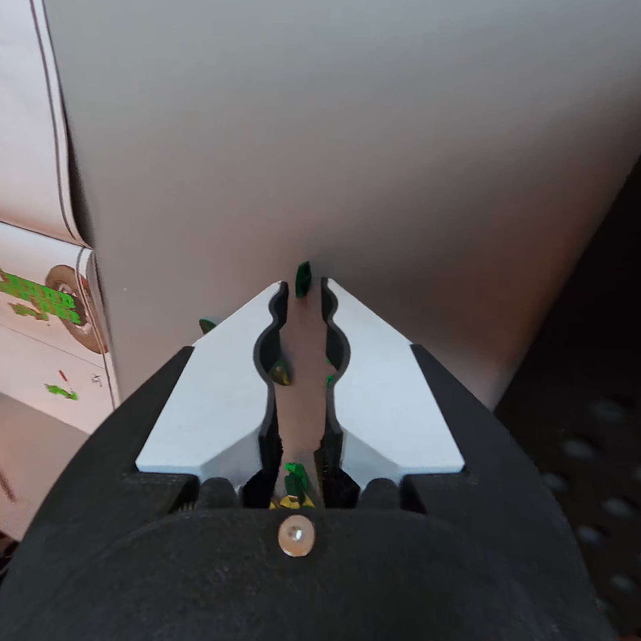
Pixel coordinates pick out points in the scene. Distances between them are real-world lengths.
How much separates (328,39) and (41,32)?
0.453 ft

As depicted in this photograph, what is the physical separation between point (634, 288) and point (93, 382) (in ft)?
1.073

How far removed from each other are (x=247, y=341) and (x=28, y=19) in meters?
0.187

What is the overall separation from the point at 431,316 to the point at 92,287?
204 mm

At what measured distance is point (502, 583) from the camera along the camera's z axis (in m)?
0.047

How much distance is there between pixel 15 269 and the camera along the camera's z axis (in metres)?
0.208

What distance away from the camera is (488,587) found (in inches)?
1.84

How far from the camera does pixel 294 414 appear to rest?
7.94 inches

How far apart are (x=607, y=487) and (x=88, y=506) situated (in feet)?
0.581

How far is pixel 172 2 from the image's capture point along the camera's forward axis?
0.119 m

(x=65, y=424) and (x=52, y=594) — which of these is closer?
(x=52, y=594)

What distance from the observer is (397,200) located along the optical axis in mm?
129

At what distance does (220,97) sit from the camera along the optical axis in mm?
130

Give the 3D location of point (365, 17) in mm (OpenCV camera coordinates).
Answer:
(14, -101, 105)

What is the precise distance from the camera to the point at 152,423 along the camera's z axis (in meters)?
0.071

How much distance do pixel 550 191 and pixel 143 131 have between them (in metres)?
0.173

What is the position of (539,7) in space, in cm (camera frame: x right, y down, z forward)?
(6.3, -9.1, 9.4)

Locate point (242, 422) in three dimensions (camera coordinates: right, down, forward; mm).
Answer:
(-18, 23, 72)

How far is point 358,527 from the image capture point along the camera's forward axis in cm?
5.2

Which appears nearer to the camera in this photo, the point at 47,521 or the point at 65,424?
the point at 47,521
